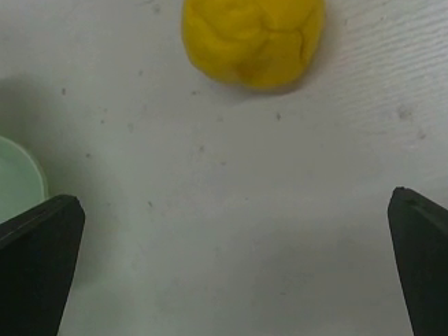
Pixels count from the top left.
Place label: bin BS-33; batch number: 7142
**Question:** Tell me how far the end effector's fingertips are from the point at (252, 13). In cm, please. Reply in plain English.
**Answer:** From the end effector fingertips to the point at (252, 13) it is 8.8 cm.

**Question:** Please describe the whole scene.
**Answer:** The view looks down on a pale, whitish surface dotted with small dark specks. A creased yellow lump is at the top, partly cut off by the edge, and a rounded pale green object is partly visible at the left. Two black gripper fingers come in from the lower left and lower right with open space between them.

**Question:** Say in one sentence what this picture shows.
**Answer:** A lumpy yellow object sits on a speckled pale surface, with part of a round pale green item at the left and two dark gripper fingers at the lower edges.

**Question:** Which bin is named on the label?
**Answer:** BS-33

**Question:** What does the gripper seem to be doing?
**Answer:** Possibly reaching to pick something up

